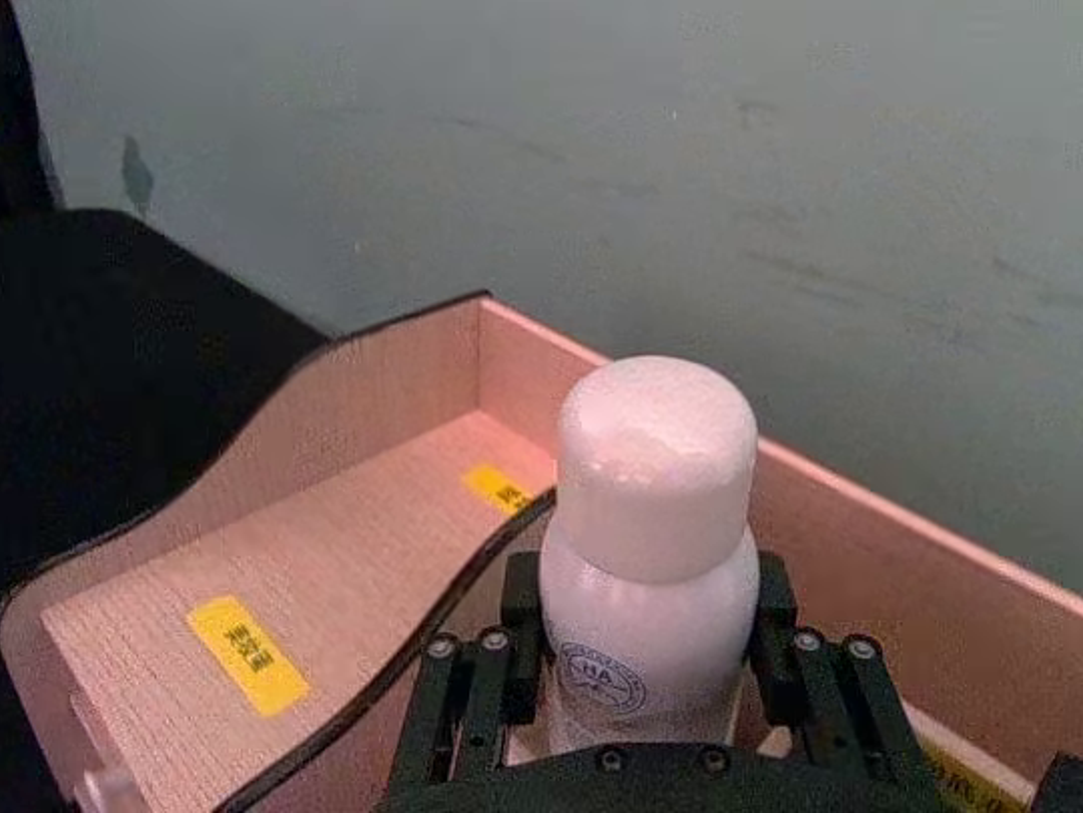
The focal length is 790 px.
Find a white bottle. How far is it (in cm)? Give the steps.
Location: (646, 567)
Edges: (541, 555), (754, 552)
Size in pixels = √((754 - 541)² + (555 - 552)²) = 213 px
Real size ≈ 3.8 cm
Distance = focal length · real size / size in pixels = 790 · 3.8 / 213 = 14.1 cm
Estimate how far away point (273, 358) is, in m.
0.538
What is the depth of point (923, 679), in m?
0.233
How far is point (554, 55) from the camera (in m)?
0.362
